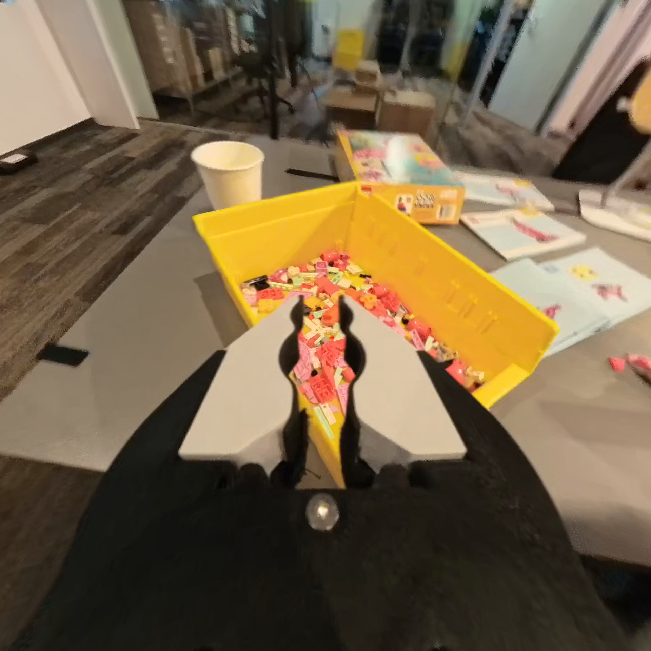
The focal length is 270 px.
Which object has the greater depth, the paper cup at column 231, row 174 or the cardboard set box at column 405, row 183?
The cardboard set box.

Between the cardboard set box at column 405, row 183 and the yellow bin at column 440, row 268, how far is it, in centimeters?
Looks like 23.7 centimeters.

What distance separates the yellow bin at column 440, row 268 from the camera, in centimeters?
Approximately 29.0 centimeters.

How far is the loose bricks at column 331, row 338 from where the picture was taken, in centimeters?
Its depth is about 31.4 centimeters.

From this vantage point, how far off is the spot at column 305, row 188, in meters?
I'd estimate 0.547 meters.

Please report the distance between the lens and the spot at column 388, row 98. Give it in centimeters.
243.8 centimeters.

